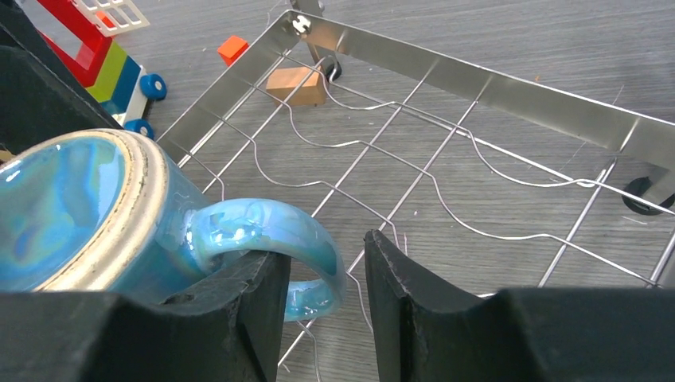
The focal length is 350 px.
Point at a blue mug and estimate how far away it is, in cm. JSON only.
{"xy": [113, 227], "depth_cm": 9.3}
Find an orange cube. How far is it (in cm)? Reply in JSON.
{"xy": [232, 48], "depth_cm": 35.5}
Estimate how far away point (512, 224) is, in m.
0.226
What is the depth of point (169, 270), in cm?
10.2
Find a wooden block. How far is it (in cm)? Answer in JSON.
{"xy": [284, 79], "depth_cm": 31.3}
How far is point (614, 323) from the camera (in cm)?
3.2
